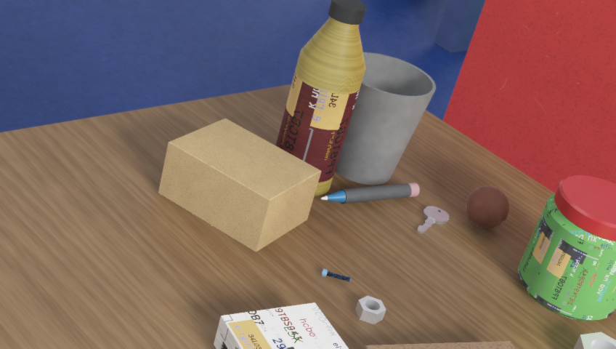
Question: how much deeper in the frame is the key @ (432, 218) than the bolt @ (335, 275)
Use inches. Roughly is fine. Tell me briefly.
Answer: By about 5 in.

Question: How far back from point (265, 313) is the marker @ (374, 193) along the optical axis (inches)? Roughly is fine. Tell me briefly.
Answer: Estimated 9 in.

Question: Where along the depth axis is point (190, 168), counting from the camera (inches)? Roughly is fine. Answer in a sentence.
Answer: I'd say 30 in.

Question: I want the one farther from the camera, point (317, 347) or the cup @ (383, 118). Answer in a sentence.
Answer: The more distant is the cup @ (383, 118).

